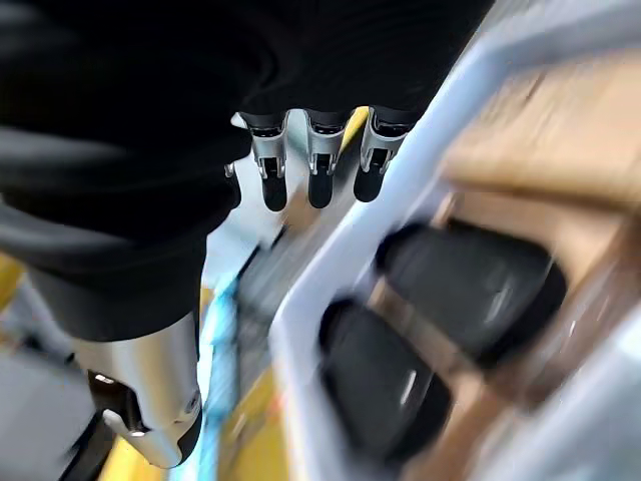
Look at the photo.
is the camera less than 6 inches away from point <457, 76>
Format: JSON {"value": false}
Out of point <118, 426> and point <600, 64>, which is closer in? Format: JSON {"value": "point <118, 426>"}
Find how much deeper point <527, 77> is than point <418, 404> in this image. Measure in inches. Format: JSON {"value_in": 3.4}
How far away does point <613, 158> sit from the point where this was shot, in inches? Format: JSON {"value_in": 8.8}
